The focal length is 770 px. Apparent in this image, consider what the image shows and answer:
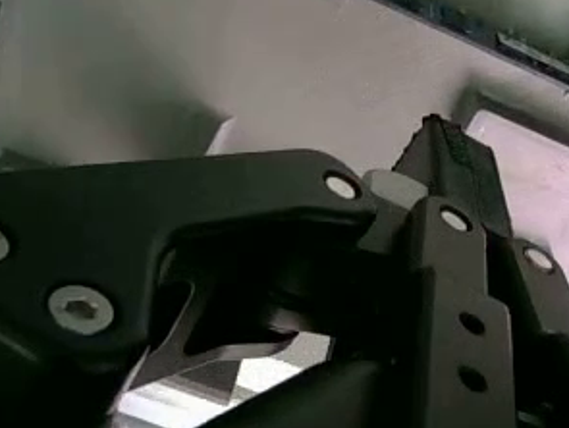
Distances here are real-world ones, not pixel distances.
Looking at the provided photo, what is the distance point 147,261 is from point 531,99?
0.177 m

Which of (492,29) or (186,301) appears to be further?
(492,29)

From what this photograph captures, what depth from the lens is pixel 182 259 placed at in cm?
9.9

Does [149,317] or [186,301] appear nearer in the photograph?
[149,317]

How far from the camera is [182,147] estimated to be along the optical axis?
261 millimetres

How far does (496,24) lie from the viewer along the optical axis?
22.3 cm

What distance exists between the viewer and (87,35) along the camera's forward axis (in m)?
0.246

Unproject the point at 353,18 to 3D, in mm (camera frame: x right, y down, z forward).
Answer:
(21, -59, 229)

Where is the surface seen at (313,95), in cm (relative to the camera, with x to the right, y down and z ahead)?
(1.0, -3.8, 24.4)

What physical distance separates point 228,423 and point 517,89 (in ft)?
0.602

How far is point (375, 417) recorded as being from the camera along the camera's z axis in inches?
3.30

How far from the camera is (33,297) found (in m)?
0.078

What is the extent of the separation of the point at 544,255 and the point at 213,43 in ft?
0.467

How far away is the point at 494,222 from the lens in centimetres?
13.2

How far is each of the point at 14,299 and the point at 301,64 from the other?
0.174 metres

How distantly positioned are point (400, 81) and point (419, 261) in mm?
140

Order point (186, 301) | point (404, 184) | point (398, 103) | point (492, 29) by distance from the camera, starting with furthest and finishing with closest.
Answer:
point (398, 103) → point (492, 29) → point (404, 184) → point (186, 301)

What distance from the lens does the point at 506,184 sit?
0.819 feet

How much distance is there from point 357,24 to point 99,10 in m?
0.079

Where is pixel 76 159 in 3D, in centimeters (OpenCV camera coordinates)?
(-6.9, -1.9, 27.0)

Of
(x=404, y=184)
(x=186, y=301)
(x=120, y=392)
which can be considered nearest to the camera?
(x=120, y=392)

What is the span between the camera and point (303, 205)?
0.111 m

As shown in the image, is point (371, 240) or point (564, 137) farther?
point (564, 137)
